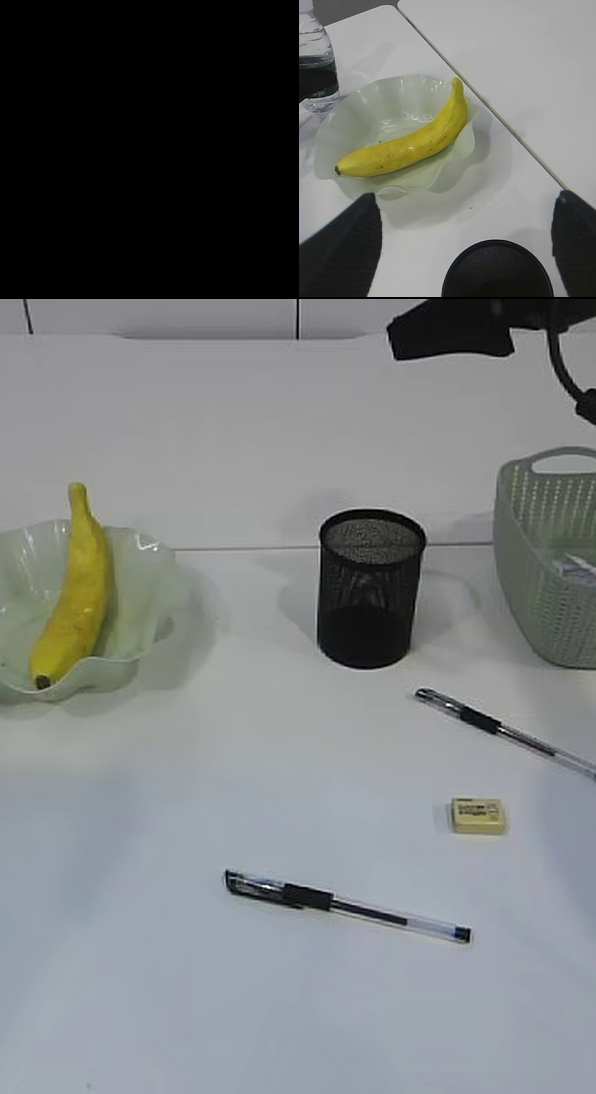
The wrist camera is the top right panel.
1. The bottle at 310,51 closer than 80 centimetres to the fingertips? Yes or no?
Yes
